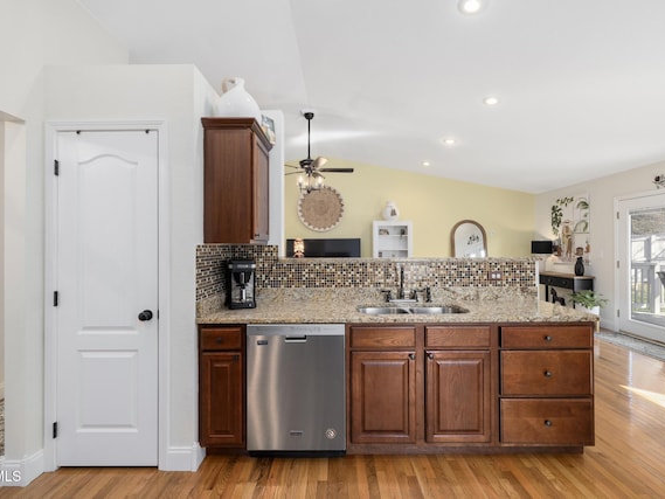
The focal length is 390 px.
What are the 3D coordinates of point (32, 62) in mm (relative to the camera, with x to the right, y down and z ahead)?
(-1672, -1041, 2195)

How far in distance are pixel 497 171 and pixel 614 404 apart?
4180 mm

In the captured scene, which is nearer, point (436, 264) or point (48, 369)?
point (48, 369)

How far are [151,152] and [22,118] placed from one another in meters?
0.66

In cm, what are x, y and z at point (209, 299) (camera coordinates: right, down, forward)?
(-78, 32, 251)

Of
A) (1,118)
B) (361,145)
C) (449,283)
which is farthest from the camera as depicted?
(361,145)

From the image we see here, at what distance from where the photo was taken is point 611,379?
12.2ft

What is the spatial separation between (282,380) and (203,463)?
686mm

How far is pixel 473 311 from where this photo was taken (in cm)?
256

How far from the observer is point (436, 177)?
299 inches

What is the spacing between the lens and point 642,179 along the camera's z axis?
5.28 metres

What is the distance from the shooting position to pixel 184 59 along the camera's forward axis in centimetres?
317

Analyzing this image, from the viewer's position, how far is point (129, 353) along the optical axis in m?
2.29

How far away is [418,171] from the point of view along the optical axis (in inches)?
294

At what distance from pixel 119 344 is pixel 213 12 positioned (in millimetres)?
2186

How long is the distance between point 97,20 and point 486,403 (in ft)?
11.6

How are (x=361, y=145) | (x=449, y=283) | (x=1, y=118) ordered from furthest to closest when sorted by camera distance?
1. (x=361, y=145)
2. (x=449, y=283)
3. (x=1, y=118)

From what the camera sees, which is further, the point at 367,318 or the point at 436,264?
the point at 436,264

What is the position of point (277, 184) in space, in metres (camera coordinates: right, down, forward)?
(-0.41, -0.49, 2.93)

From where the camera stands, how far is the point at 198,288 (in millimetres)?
2351

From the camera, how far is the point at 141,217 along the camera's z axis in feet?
7.50

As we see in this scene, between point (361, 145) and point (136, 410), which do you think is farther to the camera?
point (361, 145)

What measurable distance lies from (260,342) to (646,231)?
5.52 metres
